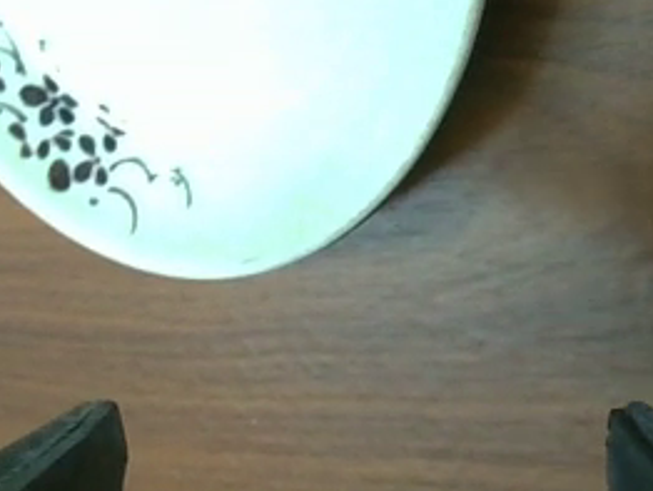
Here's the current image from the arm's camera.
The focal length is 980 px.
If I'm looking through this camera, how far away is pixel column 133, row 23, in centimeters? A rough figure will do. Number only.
21
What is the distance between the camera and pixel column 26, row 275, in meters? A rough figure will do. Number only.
0.27
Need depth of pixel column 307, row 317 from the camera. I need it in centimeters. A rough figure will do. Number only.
22
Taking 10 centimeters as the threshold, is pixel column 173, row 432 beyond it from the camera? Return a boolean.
True
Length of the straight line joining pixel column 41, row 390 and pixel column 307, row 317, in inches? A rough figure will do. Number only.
4
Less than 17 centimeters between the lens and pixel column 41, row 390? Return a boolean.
False
